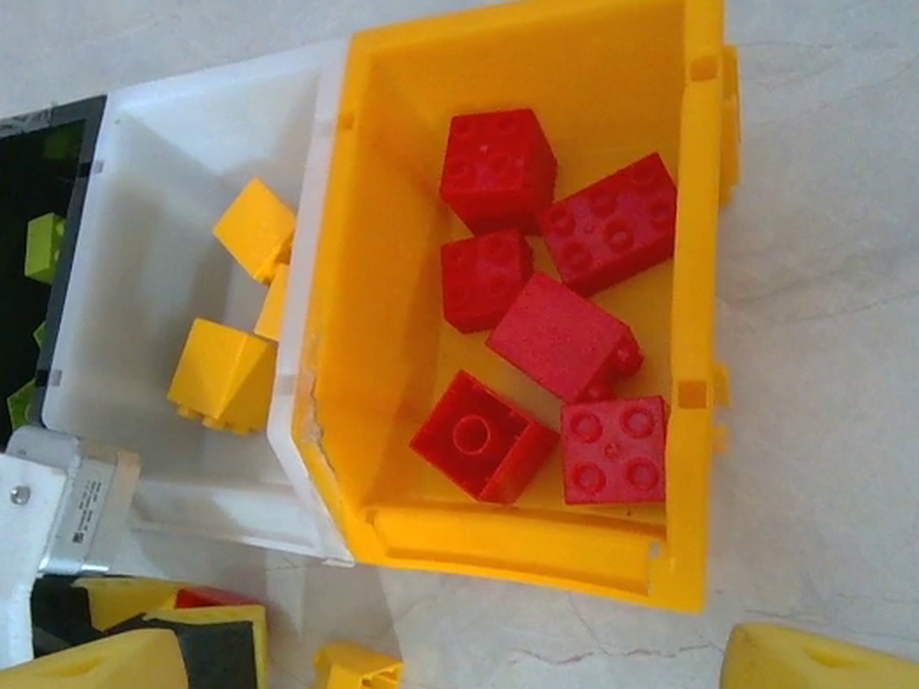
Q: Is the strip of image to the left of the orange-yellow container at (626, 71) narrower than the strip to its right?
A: no
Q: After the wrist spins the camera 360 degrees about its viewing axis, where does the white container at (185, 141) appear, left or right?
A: left
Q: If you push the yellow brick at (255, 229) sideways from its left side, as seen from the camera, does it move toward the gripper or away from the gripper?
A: toward the gripper
